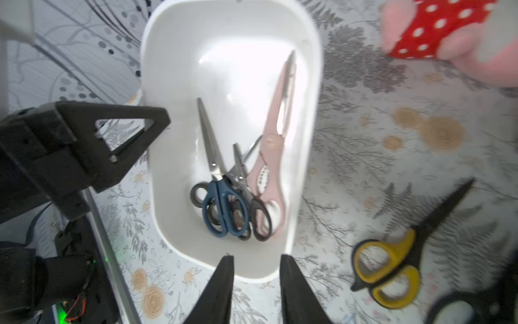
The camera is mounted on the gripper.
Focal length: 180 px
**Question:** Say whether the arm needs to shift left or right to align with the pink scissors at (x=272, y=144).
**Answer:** Right

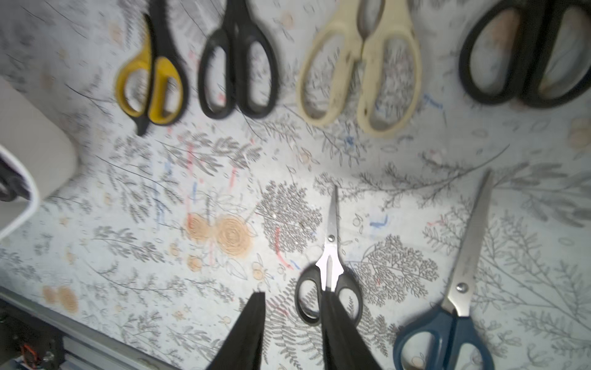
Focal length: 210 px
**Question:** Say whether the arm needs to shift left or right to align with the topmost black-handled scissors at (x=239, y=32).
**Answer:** Left

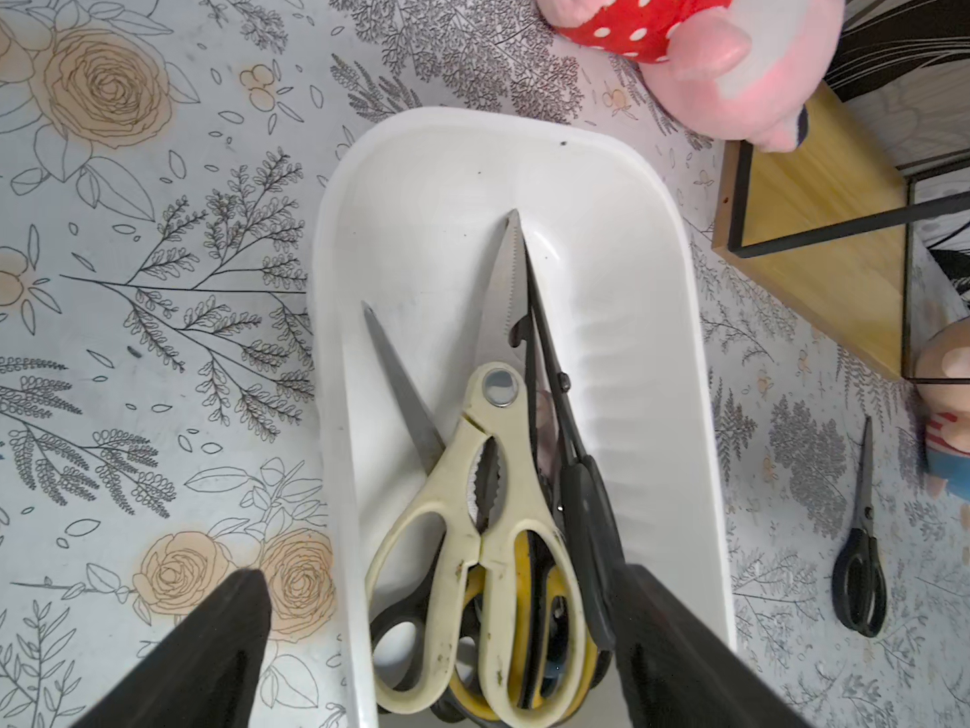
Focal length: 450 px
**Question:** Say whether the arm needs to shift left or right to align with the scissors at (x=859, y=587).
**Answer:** Right

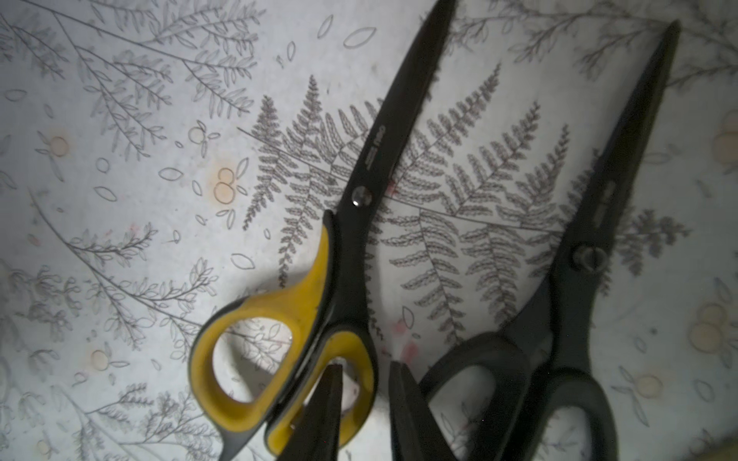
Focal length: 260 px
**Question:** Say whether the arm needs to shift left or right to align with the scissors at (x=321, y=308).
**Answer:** Left

